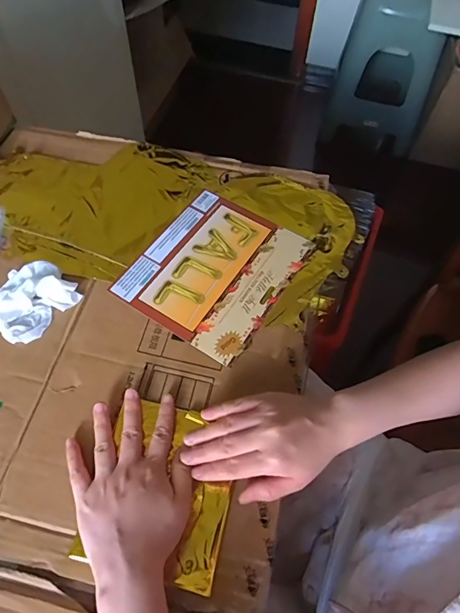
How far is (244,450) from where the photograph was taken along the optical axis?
1.150 ft

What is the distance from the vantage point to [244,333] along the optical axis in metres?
0.443

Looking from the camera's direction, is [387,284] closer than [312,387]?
No

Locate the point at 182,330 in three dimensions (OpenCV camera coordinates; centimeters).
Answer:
(-5.1, 2.6, 44.2)

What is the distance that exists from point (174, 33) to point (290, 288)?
1506 mm

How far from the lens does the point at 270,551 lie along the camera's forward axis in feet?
1.150

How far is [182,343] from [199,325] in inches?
1.09

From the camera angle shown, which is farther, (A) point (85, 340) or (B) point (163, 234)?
(B) point (163, 234)

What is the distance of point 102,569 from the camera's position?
0.302m

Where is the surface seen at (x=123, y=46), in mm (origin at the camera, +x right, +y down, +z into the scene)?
(-311, -758, 1226)

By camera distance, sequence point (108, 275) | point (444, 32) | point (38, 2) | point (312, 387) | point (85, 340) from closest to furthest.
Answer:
point (85, 340) < point (108, 275) < point (312, 387) < point (38, 2) < point (444, 32)

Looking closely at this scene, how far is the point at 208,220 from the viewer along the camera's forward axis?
0.522 metres

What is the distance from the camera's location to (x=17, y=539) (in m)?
0.343

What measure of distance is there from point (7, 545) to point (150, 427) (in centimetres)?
14.8

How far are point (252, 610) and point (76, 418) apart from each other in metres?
0.226

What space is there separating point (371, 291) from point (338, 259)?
56.73 inches

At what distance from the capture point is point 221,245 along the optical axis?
501 millimetres

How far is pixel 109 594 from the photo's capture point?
28.9cm

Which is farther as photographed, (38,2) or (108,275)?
(38,2)

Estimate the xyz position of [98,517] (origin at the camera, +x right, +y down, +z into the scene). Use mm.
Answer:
(-106, 170, 329)

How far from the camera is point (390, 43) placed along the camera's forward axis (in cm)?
179.2

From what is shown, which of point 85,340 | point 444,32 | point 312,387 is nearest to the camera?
point 85,340

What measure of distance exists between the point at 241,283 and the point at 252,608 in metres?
0.309
